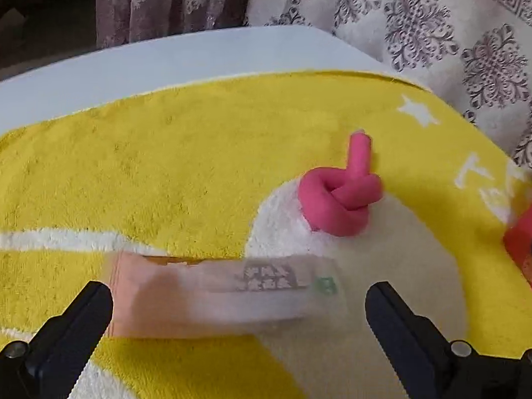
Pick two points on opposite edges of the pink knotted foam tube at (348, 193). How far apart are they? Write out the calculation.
Physical size ≈ 3.9 cm
Edge pixels: (326, 167), (369, 217)
Apparent size = √((369 − 326)² + (217 − 167)²) = 66 px
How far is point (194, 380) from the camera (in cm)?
11.2
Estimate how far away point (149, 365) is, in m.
0.11
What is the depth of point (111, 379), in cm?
10.6
